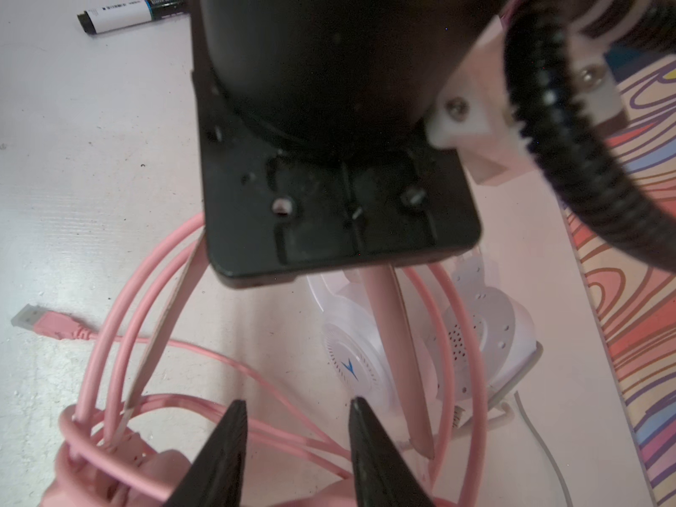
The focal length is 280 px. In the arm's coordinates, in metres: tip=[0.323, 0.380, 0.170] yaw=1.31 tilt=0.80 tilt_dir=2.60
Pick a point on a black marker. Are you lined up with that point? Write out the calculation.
Black marker: at (99, 20)
Where the gripper would land if lowered vertically: (244, 373)
Error right in the picture: about -0.151 m
Error up in the picture: about 0.300 m
Picture right, in the arm's axes = (cos(yaw), sin(yaw)) = (cos(1.31), sin(1.31)) = (0.258, 0.966)
Picture up, in the arm's axes = (-sin(yaw), cos(yaw)) = (-0.966, 0.258)
Move = error right * picture right + error up * picture up = -0.151 * (0.258, 0.966) + 0.300 * (-0.966, 0.258) = (-0.329, -0.068) m
Goal = tip + move = (0.323, 0.380) + (-0.329, -0.068) = (-0.006, 0.312) m
Length of the move = sqrt((-0.329)^2 + (-0.068)^2) = 0.336 m
Lined up (within 0.02 m)? 0.336 >= 0.02, so no
